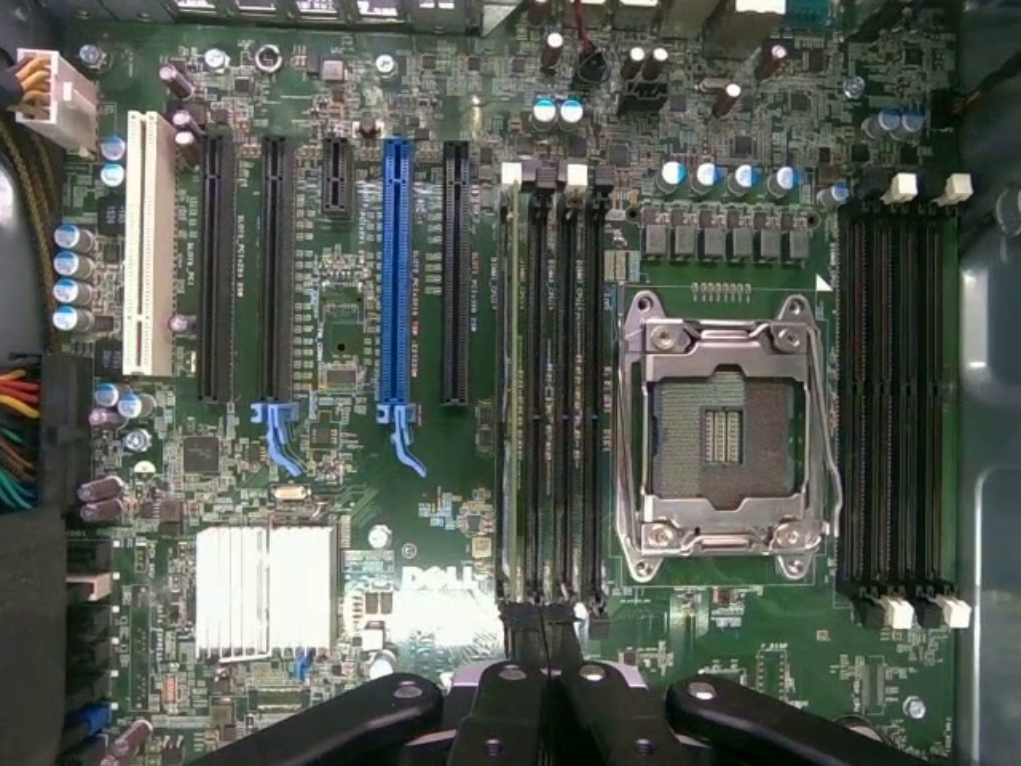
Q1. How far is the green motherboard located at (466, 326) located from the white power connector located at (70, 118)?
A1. Approx. 145mm.

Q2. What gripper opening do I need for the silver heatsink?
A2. Approx. 45mm.

